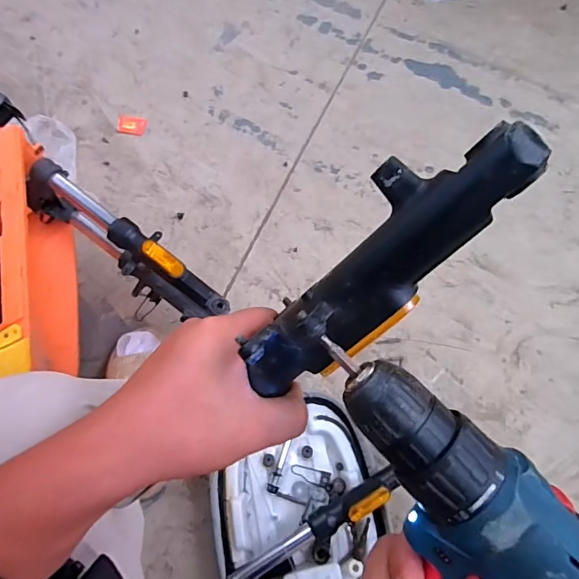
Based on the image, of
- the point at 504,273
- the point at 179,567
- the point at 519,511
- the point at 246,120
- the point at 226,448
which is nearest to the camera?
the point at 519,511

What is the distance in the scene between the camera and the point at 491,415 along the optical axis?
2.768 ft

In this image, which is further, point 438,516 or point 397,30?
point 397,30

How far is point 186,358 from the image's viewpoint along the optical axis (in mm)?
250

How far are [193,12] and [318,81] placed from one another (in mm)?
406

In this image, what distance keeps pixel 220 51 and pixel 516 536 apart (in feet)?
3.994

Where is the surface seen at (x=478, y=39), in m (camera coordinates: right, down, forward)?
(0.506, -0.676, 1.196)

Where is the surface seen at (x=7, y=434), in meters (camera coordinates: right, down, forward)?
(-0.204, 0.104, 0.324)

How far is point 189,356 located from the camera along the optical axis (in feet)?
0.822

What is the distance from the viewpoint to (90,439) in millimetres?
233

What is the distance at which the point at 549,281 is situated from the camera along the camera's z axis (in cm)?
95.8

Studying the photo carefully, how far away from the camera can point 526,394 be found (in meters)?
0.884

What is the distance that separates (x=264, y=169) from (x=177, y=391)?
80.9 centimetres

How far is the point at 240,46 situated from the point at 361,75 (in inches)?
12.84

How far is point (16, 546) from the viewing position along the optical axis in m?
0.221

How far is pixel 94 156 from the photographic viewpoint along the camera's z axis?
0.996m

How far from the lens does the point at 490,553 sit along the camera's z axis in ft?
0.678

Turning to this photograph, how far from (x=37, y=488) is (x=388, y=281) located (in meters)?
0.204

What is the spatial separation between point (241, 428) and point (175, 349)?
57 mm

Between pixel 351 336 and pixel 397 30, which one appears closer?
pixel 351 336

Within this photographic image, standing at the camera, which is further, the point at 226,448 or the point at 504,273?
the point at 504,273

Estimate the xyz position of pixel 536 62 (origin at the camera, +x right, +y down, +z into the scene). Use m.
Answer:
(0.643, -0.598, 1.171)

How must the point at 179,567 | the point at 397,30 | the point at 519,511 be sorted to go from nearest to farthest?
1. the point at 519,511
2. the point at 179,567
3. the point at 397,30
